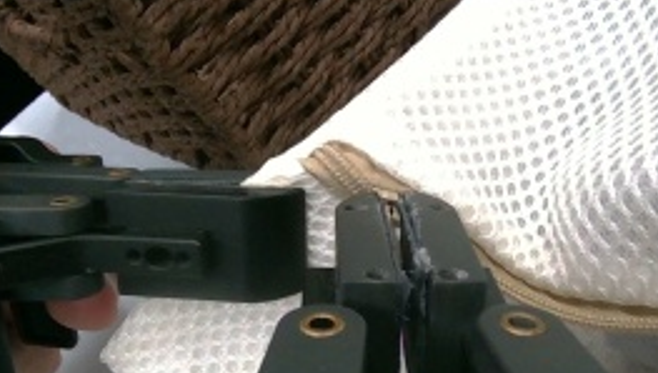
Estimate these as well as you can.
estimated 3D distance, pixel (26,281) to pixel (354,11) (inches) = 5.5
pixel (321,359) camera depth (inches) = 2.5
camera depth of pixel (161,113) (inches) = 8.8
